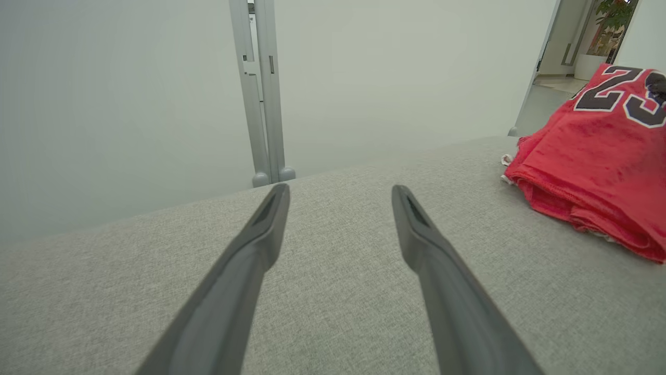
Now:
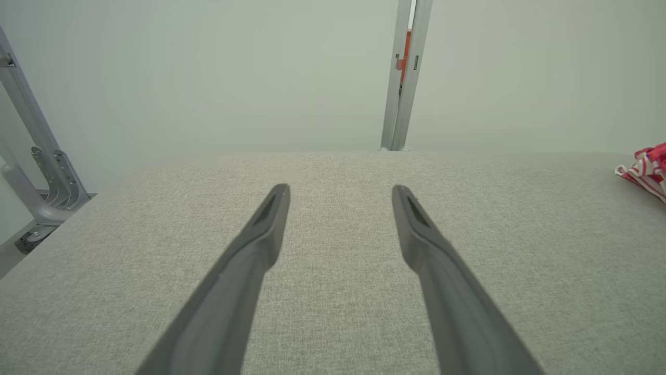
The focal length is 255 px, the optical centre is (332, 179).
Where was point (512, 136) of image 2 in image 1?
[393, 133]
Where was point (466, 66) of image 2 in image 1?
[332, 65]
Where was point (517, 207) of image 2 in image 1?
hidden
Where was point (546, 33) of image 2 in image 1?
[403, 22]
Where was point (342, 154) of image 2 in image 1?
[157, 221]
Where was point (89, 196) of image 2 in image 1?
out of view
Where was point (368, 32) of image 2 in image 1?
[195, 28]
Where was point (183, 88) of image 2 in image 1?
out of view
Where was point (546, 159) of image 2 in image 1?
[433, 161]
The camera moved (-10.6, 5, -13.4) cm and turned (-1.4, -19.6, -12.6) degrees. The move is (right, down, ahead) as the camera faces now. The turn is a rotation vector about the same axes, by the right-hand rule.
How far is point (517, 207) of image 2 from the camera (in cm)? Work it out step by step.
In image 1: hidden, so can't triangulate
Depth: about 31.3 cm
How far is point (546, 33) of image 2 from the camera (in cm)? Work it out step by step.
In image 1: (403, 22)
Lens distortion: too large to triangulate
Depth: about 62.7 cm
